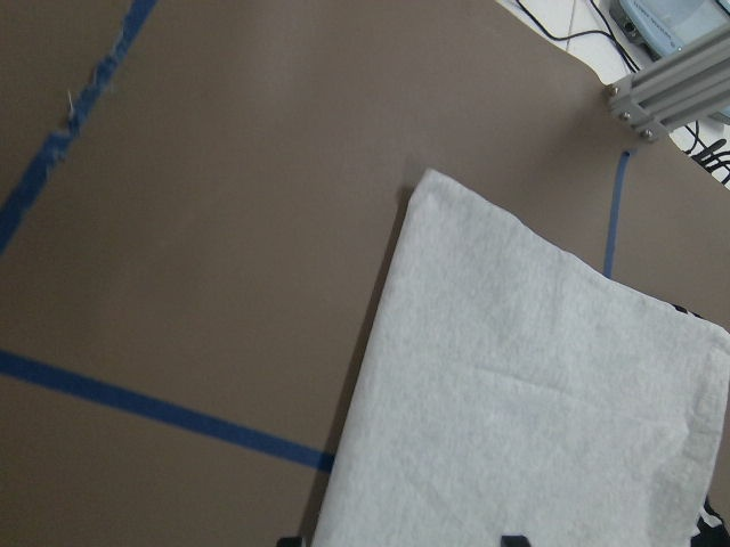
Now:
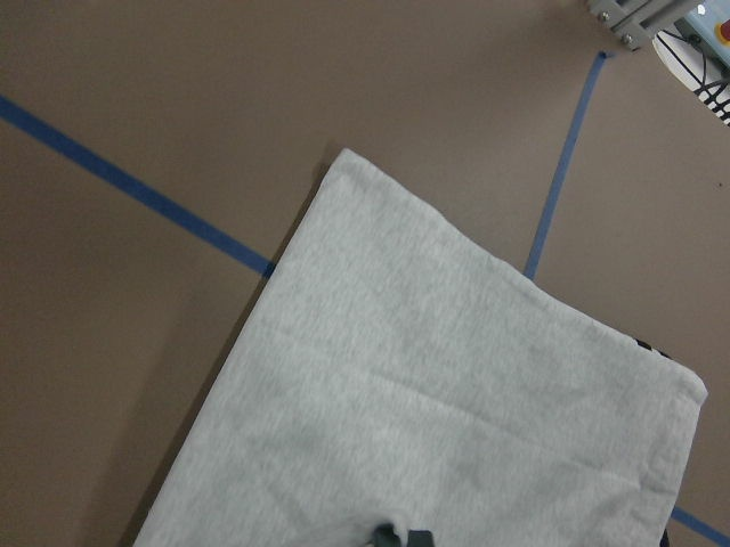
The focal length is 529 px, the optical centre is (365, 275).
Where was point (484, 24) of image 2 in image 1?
[523, 154]
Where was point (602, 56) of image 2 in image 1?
[626, 154]
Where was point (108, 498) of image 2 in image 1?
out of view
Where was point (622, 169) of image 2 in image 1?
[657, 271]
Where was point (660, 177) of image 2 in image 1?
[688, 268]
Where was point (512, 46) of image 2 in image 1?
[550, 170]
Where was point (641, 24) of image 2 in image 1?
[661, 122]
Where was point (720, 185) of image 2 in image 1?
out of view
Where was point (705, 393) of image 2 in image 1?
out of view
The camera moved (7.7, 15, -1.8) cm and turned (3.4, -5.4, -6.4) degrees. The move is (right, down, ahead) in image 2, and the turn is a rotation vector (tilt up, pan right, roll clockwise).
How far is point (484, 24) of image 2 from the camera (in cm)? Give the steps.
Same point in image 1: (523, 154)
Lens distortion: small
With the camera's turn undone = (523, 154) rotated by (-3.4, 5.4, 6.4) degrees = (588, 205)
Shift in y = 205 - 24 = 181 px
Pixels from centre = 205 - 275 = -70 px
Depth = (focal length * move down - pixels from centre * move ahead) / shift = (529 * 15 - (-70) * (-1.8)) / 181 = (7935 - 126) / 181 = 7809 / 181 = 43.1 cm
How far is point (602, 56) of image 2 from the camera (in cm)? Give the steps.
Same point in image 1: (626, 154)
Lens distortion: small
With the camera's turn undone = (626, 154) rotated by (-3.4, 5.4, 6.4) degrees = (699, 215)
Shift in y = 215 - 56 = 159 px
Pixels from centre = 215 - 275 = -60 px
Depth = (focal length * move down - pixels from centre * move ahead) / shift = (529 * 15 - (-60) * (-1.8)) / 159 = (7935 - 108) / 159 = 7827 / 159 = 49.2 cm
